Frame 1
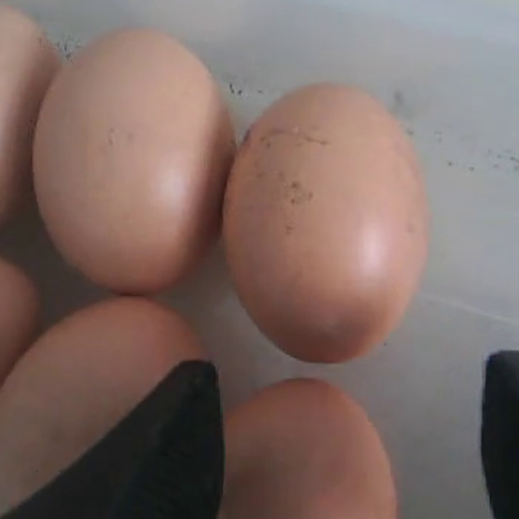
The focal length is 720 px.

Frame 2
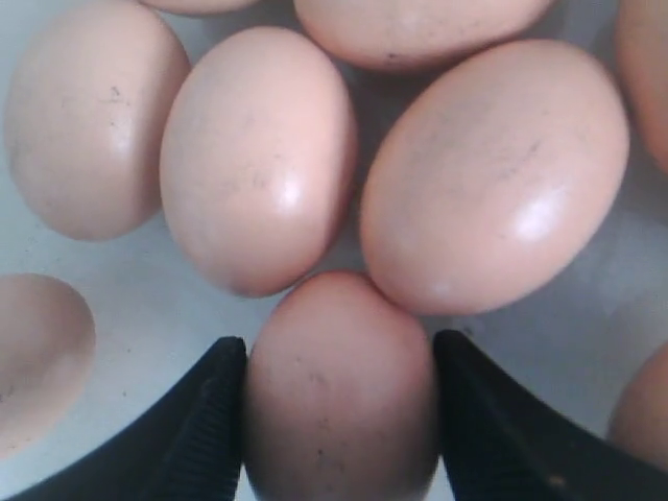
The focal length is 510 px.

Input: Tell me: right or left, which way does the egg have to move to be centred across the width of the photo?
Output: left
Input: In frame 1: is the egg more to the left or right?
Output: left
